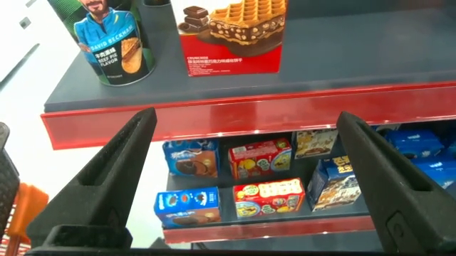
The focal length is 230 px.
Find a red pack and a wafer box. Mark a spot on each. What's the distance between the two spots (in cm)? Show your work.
Red pack: at (276, 196), depth ≈ 47.6 cm
Wafer box: at (230, 29), depth ≈ 20.6 cm
Difference across the image ≈ 24.5 cm
Depth difference = 47.6 − 20.6 = 27.0 cm
Straight-line distance = √(difference across the image² + depth difference²) = √(24.5² + 27.0²) = 36.5 cm
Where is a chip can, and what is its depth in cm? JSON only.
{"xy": [102, 21], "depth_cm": 20.1}
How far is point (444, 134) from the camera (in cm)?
49.2
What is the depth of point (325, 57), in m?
0.257
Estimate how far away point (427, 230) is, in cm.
6.8
